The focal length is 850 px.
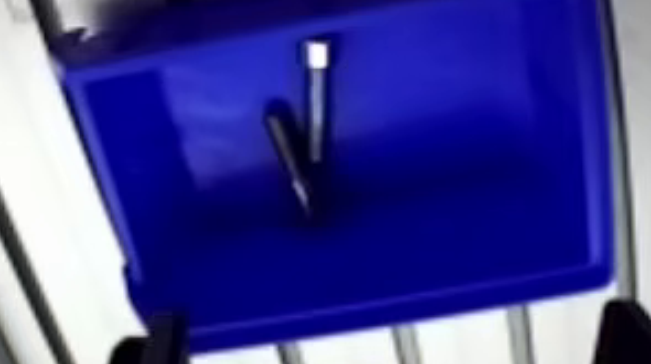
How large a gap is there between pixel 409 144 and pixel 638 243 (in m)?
0.11

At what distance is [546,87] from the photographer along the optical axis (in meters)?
0.28

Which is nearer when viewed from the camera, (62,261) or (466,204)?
(466,204)

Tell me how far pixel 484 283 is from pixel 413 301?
23 mm

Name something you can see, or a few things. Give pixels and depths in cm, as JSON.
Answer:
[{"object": "bin", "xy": [486, 135], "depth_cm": 31.8}]

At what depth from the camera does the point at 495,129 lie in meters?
0.32

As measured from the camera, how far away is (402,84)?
310mm

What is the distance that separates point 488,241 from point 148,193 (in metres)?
0.12

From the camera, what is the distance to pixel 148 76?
0.30m

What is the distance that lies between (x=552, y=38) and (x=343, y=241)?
0.341 feet

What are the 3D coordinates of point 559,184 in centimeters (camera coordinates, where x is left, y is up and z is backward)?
(-8.2, 0.0, -29.0)

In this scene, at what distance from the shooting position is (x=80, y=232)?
33.5cm

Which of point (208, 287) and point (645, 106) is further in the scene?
point (645, 106)

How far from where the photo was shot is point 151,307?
0.29 meters

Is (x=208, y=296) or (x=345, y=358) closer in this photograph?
(x=208, y=296)

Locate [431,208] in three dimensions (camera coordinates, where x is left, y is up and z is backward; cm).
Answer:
(-3.9, -1.0, -31.4)

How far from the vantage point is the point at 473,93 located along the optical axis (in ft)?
1.02

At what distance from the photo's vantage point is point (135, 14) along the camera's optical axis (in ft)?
0.98
